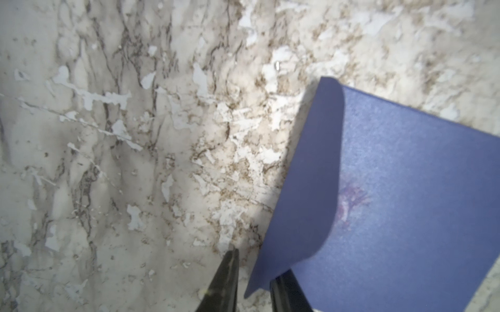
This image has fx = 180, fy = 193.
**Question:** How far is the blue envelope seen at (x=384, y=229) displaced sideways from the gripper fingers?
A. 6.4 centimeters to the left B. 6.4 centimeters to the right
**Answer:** B.

